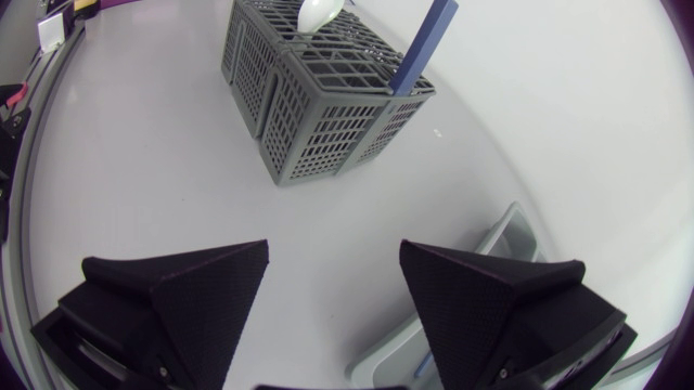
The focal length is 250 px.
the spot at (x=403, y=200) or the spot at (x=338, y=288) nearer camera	The spot at (x=338, y=288)
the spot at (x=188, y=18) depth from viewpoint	13.2 in
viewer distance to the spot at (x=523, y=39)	16.5 in
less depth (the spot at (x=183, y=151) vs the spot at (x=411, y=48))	The spot at (x=411, y=48)
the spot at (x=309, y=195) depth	9.6 in
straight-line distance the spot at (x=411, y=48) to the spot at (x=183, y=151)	8.7 in
